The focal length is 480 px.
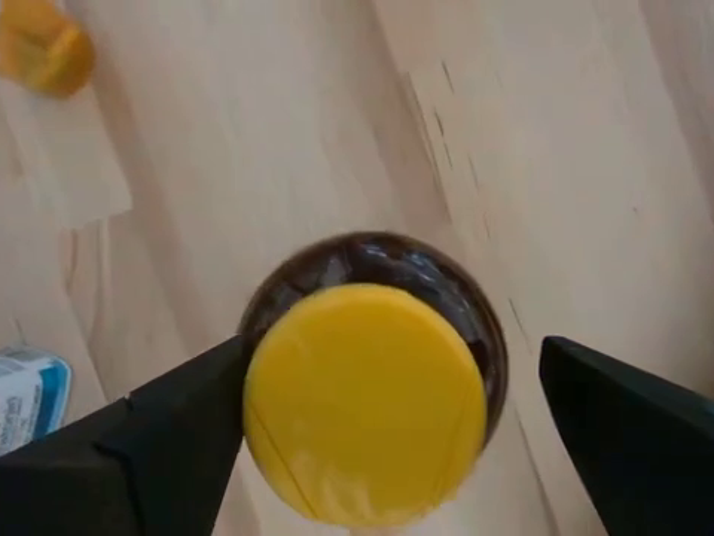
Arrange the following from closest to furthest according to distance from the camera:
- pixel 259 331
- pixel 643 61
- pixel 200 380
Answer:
pixel 200 380, pixel 259 331, pixel 643 61

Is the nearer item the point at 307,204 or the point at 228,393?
the point at 228,393

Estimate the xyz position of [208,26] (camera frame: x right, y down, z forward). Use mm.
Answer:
(-70, -114, 227)

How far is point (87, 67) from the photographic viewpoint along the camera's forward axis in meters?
0.228

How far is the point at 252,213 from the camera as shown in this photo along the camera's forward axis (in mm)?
227

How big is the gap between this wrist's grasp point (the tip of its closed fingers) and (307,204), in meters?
0.131

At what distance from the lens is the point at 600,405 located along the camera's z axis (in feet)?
0.279

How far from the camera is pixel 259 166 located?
0.227 m

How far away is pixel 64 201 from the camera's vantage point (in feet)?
0.762

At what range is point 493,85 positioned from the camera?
0.221 m

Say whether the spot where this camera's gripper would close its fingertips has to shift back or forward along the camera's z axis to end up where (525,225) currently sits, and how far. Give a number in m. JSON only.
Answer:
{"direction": "forward", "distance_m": 0.112}

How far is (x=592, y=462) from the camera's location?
88mm

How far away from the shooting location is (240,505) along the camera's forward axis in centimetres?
22.9

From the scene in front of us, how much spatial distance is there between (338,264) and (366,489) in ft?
0.158

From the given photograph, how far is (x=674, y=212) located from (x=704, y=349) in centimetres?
6.4

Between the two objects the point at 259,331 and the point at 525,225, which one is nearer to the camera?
the point at 259,331

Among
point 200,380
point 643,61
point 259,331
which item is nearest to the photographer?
point 200,380

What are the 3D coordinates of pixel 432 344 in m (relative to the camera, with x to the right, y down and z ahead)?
(0.014, 0.014, 0.087)

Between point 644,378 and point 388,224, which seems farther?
point 388,224

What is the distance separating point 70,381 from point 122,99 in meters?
0.139

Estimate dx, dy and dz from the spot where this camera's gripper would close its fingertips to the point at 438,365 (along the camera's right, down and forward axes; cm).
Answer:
(0.4, -0.2, -2.2)

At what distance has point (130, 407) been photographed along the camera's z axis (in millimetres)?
70

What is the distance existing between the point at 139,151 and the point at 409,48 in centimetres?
13.7

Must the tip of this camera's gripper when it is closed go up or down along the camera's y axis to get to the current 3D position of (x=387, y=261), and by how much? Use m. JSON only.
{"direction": "up", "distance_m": 0.021}

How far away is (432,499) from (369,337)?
0.105 ft

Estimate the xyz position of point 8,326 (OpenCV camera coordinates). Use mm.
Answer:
(-171, 29, 234)

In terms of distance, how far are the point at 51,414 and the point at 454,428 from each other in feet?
0.701
